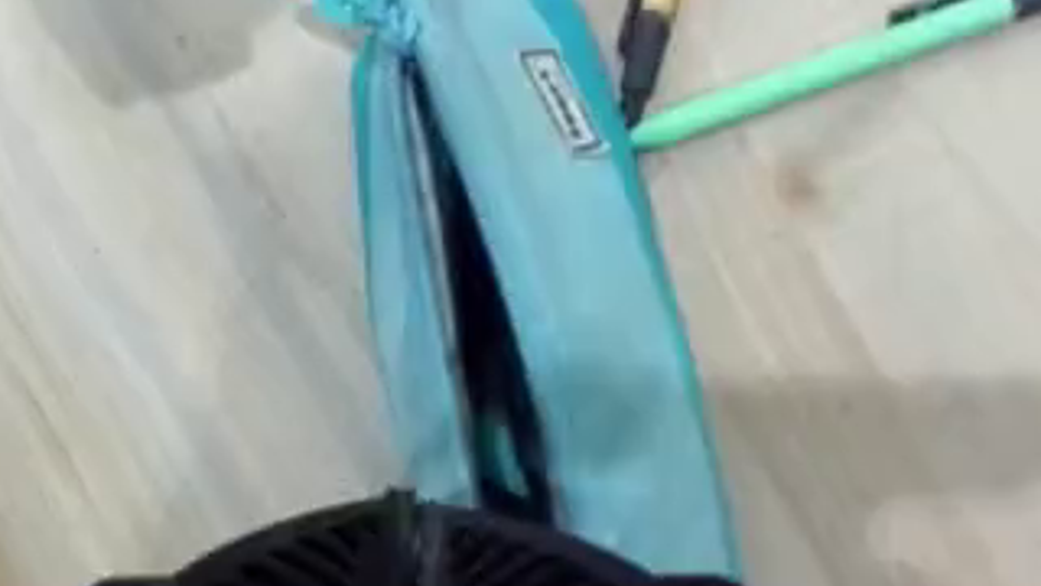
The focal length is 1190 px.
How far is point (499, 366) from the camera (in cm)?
35.1
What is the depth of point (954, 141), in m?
0.353
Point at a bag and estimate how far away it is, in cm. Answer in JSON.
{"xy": [525, 278], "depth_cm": 29.1}
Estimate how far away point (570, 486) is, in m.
0.294
